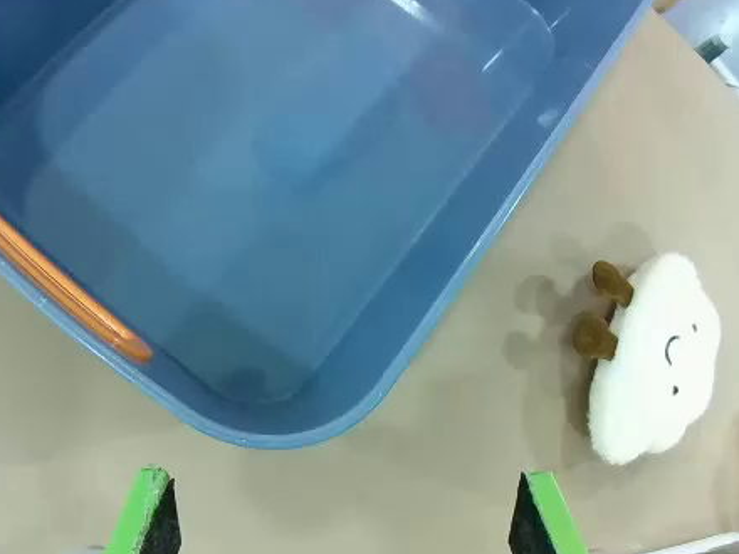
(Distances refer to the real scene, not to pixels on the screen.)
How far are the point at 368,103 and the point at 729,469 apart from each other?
278mm

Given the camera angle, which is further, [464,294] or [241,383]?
[464,294]

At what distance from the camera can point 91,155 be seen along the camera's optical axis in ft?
0.783

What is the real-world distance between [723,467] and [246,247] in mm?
280

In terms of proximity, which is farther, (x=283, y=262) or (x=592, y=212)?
(x=592, y=212)

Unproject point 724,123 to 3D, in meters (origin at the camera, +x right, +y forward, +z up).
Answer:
(0.226, 0.335, 0.100)

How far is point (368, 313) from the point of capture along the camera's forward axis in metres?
0.243

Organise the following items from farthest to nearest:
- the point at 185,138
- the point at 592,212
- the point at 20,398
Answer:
the point at 592,212 > the point at 185,138 > the point at 20,398

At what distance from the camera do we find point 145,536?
102mm

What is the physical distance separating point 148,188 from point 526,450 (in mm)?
203

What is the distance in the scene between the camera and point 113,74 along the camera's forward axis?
24.7cm

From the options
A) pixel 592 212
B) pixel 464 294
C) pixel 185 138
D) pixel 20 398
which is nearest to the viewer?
pixel 20 398

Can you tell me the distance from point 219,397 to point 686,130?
0.977ft

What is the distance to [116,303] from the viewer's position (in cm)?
23.0

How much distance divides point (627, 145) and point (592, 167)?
3.1 centimetres

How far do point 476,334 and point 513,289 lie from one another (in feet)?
0.094

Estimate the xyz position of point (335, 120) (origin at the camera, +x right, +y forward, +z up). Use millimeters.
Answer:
(-15, 266, 70)

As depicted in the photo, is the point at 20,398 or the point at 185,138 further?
the point at 185,138

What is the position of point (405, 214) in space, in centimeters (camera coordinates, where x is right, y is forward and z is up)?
(1.6, 26.4, 2.7)

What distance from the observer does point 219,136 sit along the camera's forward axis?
25.2 cm

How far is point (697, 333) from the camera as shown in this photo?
0.823ft

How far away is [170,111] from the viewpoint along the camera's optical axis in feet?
0.819

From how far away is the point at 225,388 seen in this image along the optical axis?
0.768ft
